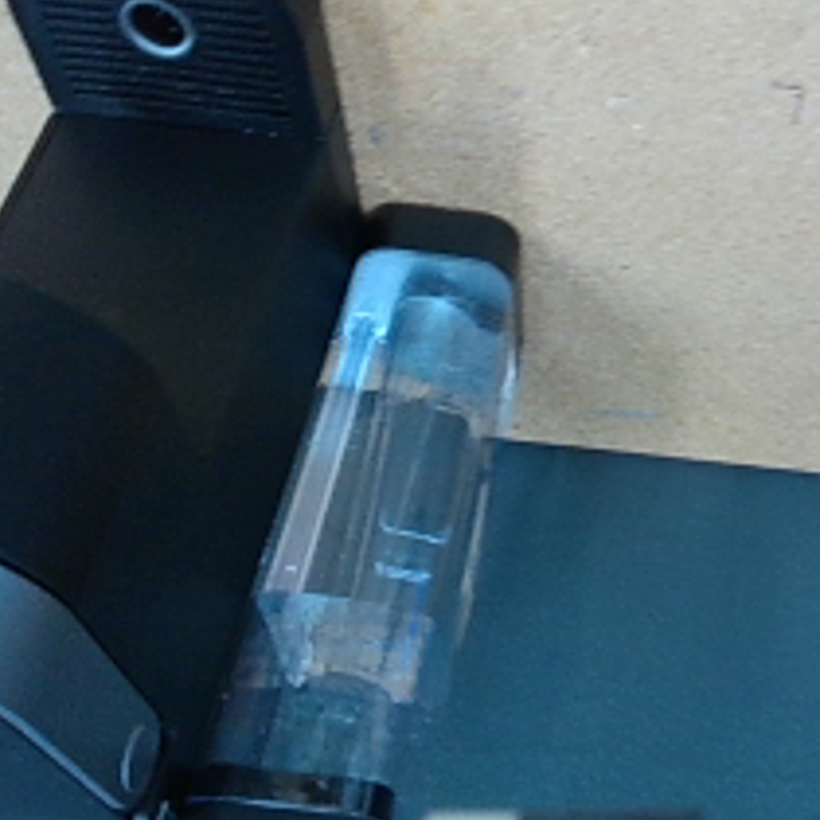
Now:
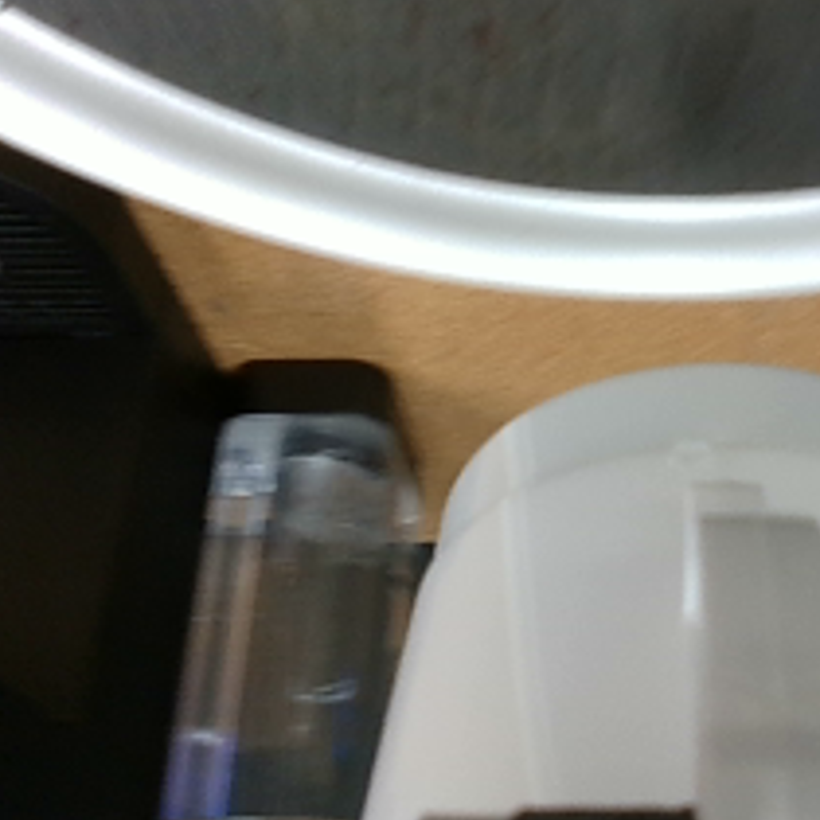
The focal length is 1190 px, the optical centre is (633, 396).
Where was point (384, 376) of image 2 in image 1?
[514, 236]
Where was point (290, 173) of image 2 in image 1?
out of view
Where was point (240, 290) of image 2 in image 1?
[400, 119]
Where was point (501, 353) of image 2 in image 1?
[632, 225]
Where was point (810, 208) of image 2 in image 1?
out of view
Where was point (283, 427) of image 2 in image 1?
[415, 266]
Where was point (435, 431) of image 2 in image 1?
[547, 308]
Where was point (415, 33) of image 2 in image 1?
out of view
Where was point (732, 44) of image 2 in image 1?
out of view
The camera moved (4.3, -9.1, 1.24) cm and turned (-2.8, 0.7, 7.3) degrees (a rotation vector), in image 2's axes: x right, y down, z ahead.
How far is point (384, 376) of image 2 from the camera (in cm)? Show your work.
Same point in image 1: (514, 236)
Lens distortion: small
Corrected for the turn = (514, 236) rotated by (2.8, -0.7, -7.3) degrees = (475, 194)
Disparity in y = 194 - 376 = -182 px
Pixels from centre = 194 - 396 = -202 px
Depth = (focal length * move down - pixels from centre * move ahead) / disparity = (1190 * (-9.1) - (-202) * 1.24) / (-182) = (-10829 - (-250.48)) / (-182) = -10578.52 / (-182) = 58.1 cm
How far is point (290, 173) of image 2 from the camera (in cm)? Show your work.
Same point in image 1: out of view, so can't triangulate
Estimated depth: about 19.3 cm
